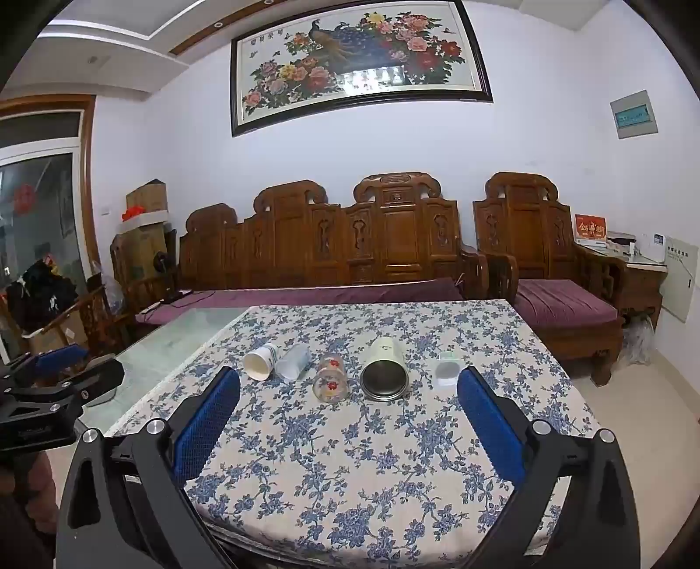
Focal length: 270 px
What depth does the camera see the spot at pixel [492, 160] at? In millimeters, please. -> ~1341 mm
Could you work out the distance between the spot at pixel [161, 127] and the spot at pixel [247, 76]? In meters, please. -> ~1.038 m
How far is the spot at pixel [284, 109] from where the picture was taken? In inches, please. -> ~58.9 in
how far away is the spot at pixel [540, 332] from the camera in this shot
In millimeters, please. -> ~876 mm
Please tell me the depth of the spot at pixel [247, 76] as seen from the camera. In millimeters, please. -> ~1433 mm
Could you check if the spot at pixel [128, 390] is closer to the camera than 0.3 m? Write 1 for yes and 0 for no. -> 0
